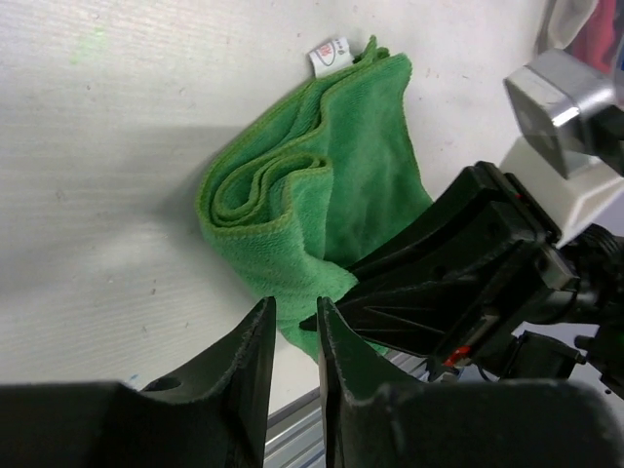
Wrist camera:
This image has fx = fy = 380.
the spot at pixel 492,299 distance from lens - 191 mm
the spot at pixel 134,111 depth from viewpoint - 158 mm
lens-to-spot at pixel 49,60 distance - 133 mm
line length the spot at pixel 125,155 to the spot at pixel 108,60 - 37 mm
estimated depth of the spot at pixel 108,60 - 146 mm
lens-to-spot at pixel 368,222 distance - 269 mm
